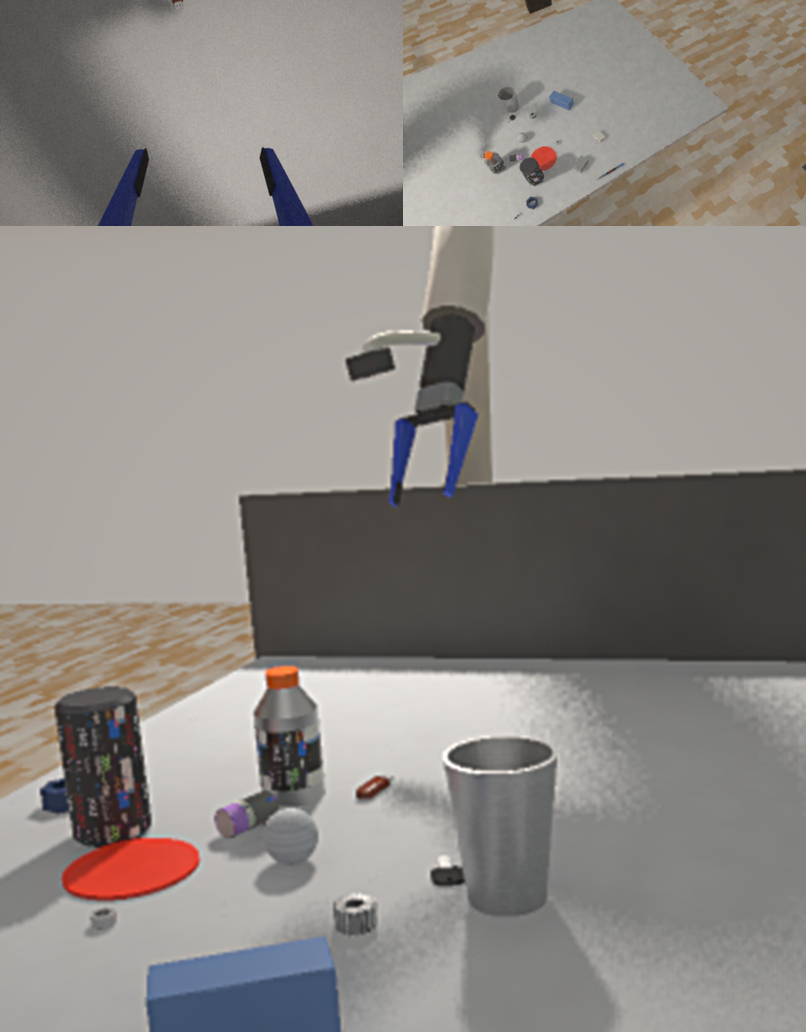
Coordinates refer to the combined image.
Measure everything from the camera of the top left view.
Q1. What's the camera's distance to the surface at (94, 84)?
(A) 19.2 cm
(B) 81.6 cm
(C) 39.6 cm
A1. (C)

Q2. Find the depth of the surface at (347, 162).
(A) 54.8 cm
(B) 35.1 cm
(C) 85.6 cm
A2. (B)

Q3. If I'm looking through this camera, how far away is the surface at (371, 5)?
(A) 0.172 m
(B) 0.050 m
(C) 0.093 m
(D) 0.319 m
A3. (D)

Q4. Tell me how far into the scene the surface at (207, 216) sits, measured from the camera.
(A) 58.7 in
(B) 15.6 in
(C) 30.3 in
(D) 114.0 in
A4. (B)

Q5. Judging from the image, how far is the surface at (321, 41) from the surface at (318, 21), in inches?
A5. 1.1 in

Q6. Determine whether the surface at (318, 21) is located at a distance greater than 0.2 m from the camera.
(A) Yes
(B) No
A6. (A)

